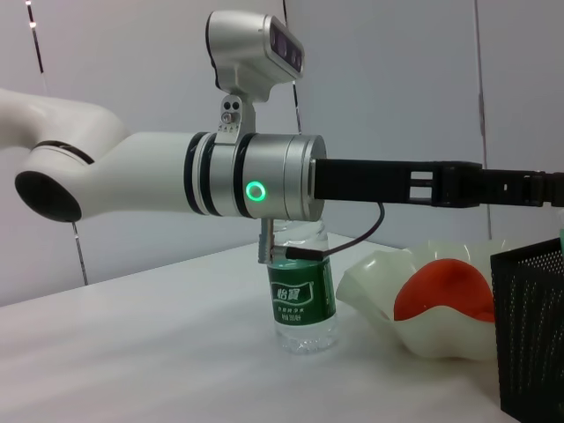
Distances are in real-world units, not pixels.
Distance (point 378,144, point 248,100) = 44.0 cm.
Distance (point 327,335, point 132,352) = 20.4 cm.
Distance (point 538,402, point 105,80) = 72.0 cm.
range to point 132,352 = 54.7 cm.
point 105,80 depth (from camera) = 81.4 cm.
